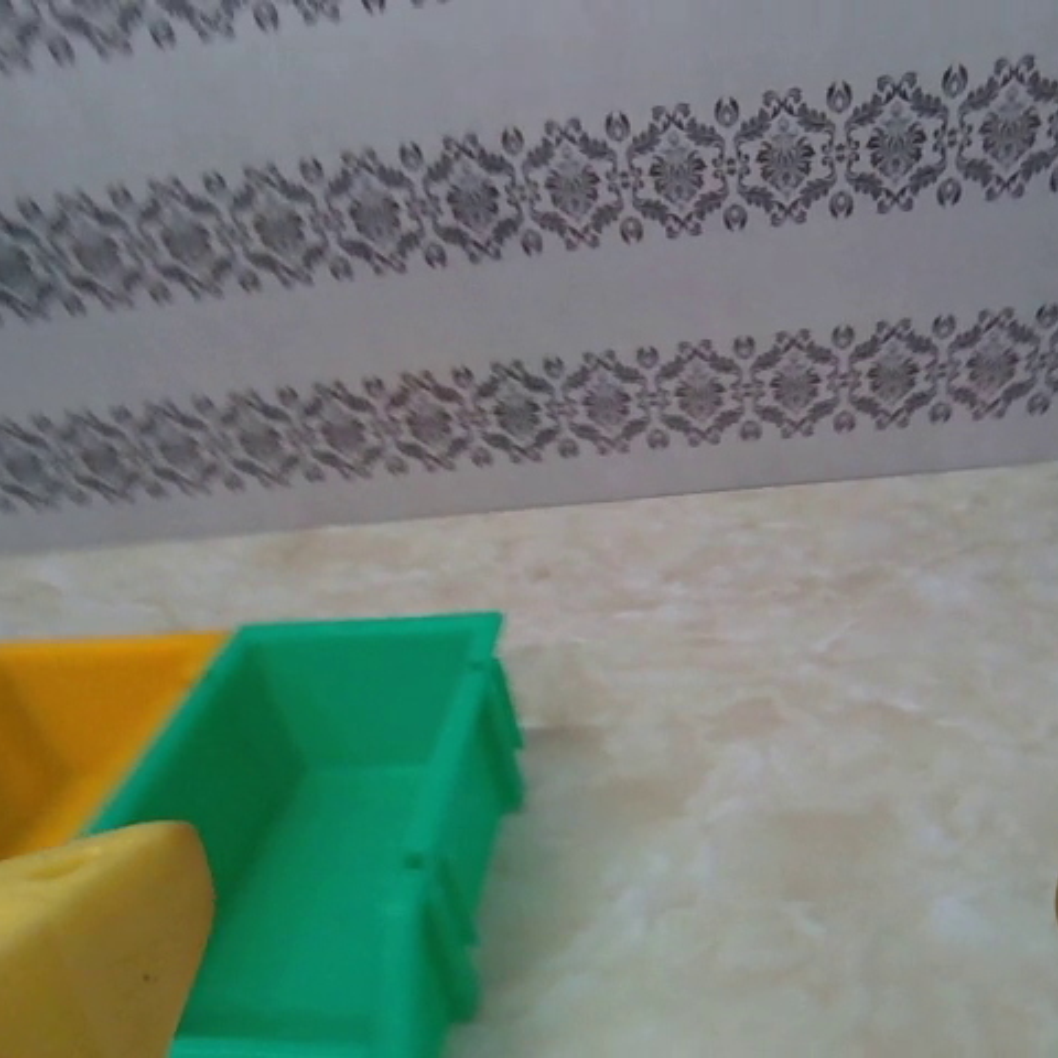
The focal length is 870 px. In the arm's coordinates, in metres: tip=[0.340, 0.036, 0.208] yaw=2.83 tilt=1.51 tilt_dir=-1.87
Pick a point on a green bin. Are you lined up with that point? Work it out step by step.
Green bin: at (331, 816)
Spot straight below the gripper: below the image
Error right in the image ~ -0.157 m
Error up in the image ~ 0.203 m
Image right, in the arm's axes = (cos(yaw), sin(yaw)) = (cos(2.83), sin(2.83)) = (-0.952, 0.307)
Image up, in the arm's axes = (-sin(yaw), cos(yaw)) = (-0.307, -0.952)
Move = error right * image right + error up * image up = -0.157 * (-0.952, 0.307) + 0.203 * (-0.307, -0.952) = (0.087, -0.241) m
New position = tip + move = (0.340, 0.036) + (0.087, -0.241) = (0.427, -0.205) m
Distance to move = sqrt(0.087**2 + (-0.241)**2) = 0.256 m
Lined up (within 0.02 m)? 0.256 >= 0.02, so no
